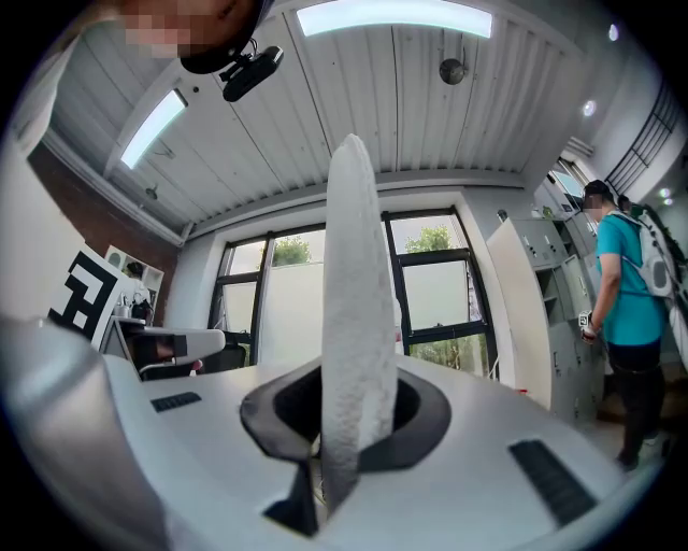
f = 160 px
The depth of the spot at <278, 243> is 223.6 cm.
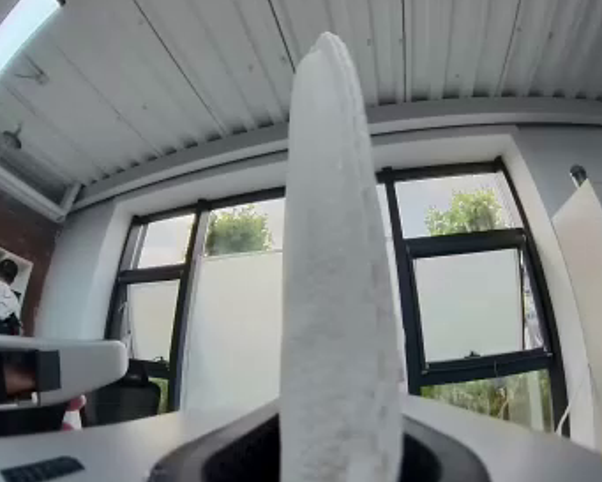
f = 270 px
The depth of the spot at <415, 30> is 128.2 cm.
